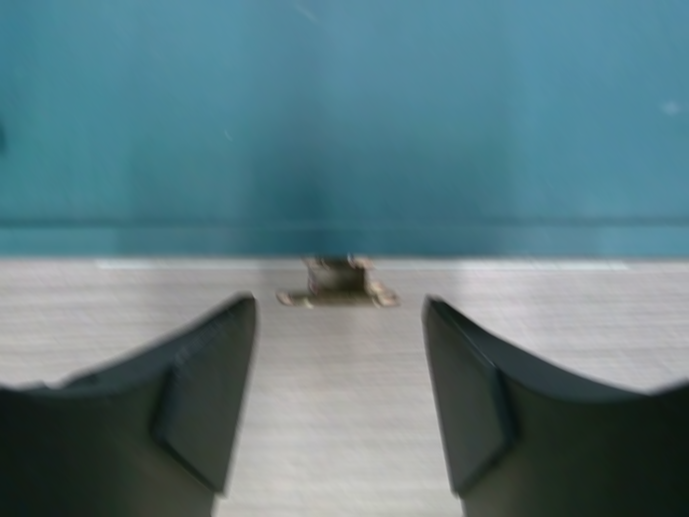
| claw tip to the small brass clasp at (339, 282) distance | 1.0 inches. |
